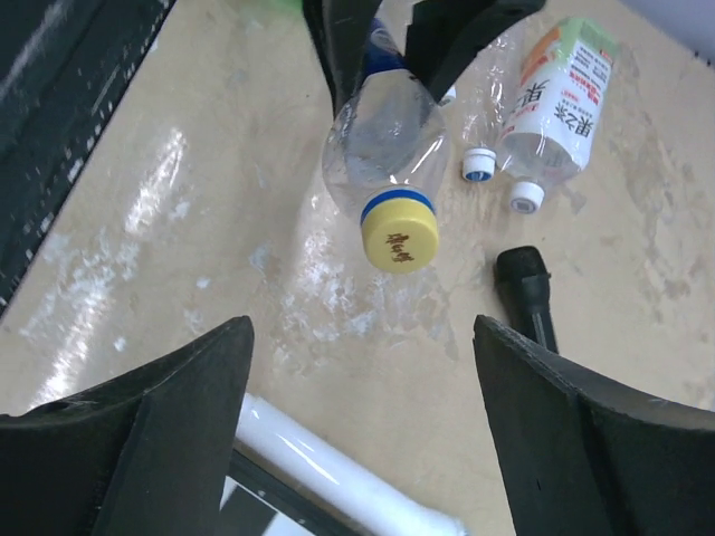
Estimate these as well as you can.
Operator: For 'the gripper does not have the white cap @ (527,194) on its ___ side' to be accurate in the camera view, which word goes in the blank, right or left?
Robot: left
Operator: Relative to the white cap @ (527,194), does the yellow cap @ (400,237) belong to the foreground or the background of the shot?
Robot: the foreground
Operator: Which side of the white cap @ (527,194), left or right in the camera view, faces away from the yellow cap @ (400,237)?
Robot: right
